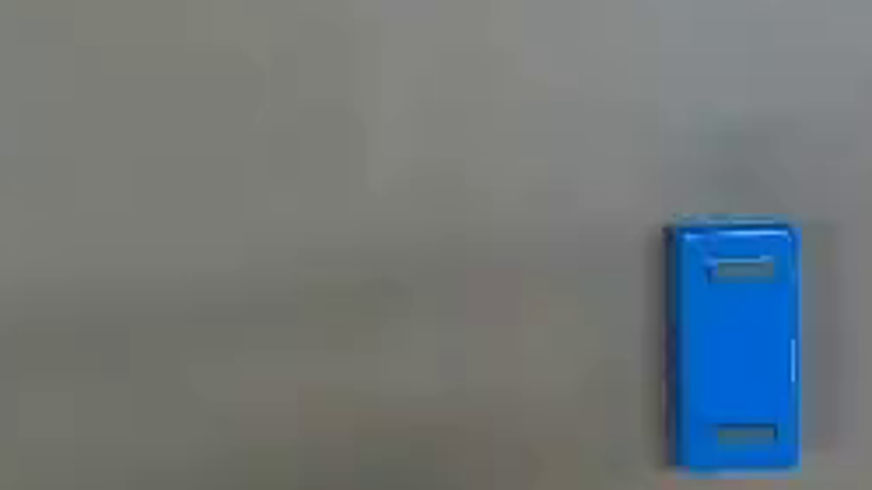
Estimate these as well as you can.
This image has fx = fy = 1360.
- Determine the physical width of the blue eraser. Use a full sentence.
- The span of the blue eraser from edge to edge is 0.055 meters.
- Quick question, how long is the blue eraser? Use a full sentence.
- The length of the blue eraser is about 0.110 meters.
